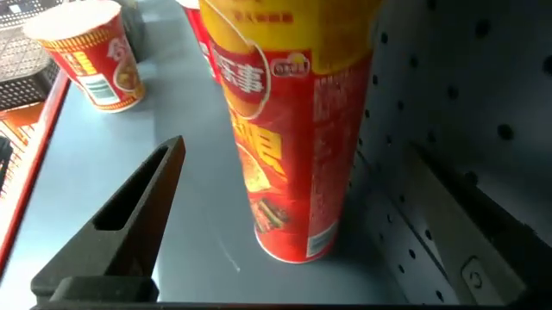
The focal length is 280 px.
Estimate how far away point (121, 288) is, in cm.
6.1
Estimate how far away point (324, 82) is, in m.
0.097
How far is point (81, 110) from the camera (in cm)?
36.7
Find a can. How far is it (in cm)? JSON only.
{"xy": [78, 30], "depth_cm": 28.1}
